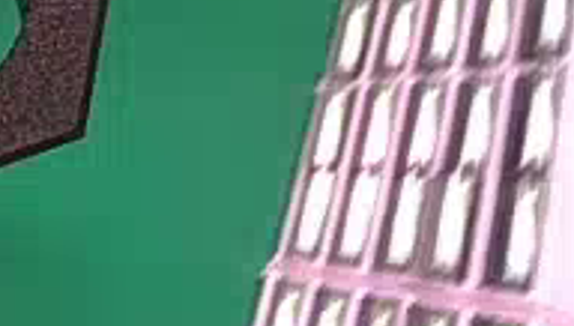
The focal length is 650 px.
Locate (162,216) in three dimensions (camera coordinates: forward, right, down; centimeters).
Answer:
(46.9, -9.1, 3.9)

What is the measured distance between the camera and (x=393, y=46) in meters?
0.538

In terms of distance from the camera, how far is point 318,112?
568 mm

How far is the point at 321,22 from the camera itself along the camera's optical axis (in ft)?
1.934

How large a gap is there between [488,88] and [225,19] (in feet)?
0.674

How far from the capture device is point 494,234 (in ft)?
1.412

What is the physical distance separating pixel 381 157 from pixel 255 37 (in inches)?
5.60

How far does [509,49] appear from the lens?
469 mm

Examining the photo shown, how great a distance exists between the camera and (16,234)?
0.393 metres

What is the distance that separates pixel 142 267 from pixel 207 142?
0.355ft

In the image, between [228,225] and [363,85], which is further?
[363,85]

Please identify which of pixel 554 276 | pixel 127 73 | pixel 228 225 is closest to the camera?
pixel 554 276

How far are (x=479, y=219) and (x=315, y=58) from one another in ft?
0.731

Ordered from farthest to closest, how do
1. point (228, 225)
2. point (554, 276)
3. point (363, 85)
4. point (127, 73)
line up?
point (363, 85)
point (228, 225)
point (127, 73)
point (554, 276)

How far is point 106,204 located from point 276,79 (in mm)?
190

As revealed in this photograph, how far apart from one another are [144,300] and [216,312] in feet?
0.222

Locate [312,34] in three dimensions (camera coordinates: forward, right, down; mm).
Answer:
(581, 22, -116)

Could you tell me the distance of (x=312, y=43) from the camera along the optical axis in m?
0.581

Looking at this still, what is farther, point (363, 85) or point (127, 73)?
point (363, 85)

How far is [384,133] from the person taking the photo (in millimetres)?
513

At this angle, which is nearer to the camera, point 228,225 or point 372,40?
point 228,225

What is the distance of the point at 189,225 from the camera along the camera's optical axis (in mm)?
485

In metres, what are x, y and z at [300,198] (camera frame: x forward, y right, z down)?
(0.547, 0.010, 0.030)
